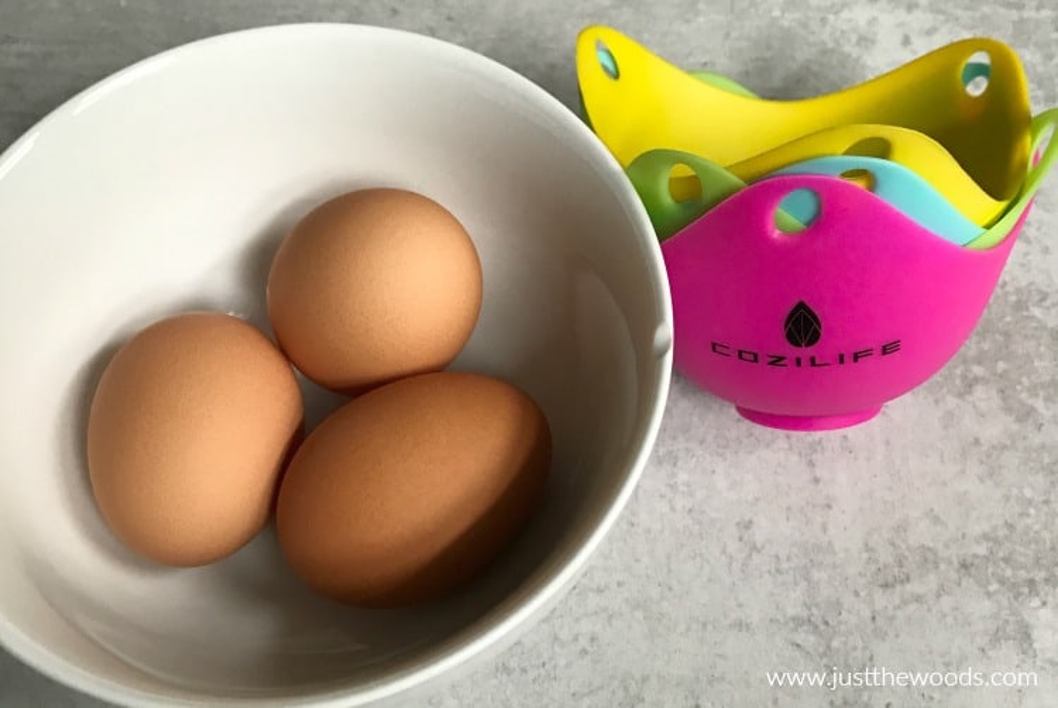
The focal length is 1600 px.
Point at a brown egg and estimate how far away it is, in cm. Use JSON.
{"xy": [412, 488], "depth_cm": 29.1}
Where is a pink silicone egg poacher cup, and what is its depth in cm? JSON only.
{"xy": [820, 302], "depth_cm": 30.6}
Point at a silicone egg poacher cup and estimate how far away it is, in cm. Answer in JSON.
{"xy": [759, 124], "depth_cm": 36.5}
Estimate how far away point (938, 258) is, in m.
0.30
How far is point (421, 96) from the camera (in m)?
0.34
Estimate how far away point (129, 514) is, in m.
0.30
